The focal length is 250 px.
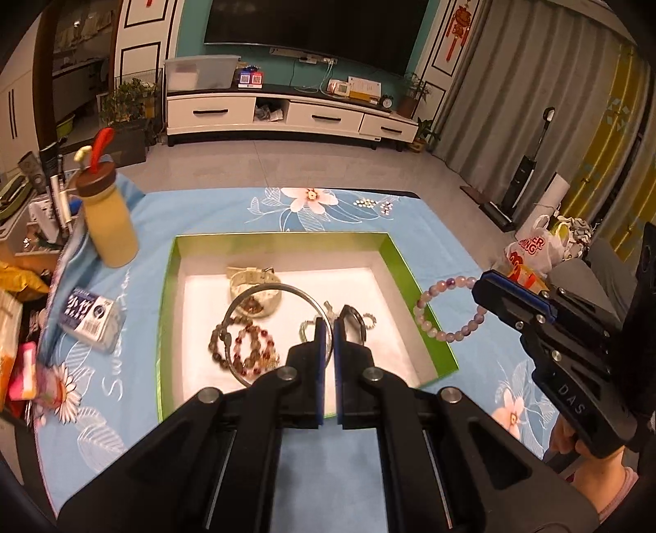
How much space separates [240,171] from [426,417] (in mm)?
1497

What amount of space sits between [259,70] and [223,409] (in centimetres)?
189.8

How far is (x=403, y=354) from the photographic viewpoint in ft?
0.979

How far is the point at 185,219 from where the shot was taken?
367 mm

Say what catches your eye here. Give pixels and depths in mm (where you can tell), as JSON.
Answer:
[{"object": "bangle", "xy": [270, 327]}, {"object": "box", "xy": [404, 266], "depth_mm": 308}]

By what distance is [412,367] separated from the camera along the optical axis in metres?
0.286

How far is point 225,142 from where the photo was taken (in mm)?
1541

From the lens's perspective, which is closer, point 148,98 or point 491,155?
point 148,98

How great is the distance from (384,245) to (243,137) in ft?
5.479

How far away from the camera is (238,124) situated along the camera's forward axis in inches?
57.76

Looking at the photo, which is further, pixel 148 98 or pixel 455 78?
pixel 455 78

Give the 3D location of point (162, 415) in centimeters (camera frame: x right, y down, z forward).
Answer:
(-12.3, 11.6, 12.9)

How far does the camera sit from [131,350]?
0.688 feet

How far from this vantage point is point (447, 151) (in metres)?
2.357

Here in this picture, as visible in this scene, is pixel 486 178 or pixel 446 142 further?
pixel 446 142

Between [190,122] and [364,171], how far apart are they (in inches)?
49.99

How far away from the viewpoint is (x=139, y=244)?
0.308m

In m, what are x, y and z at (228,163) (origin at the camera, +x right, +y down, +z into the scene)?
(-0.606, -0.583, 1.369)
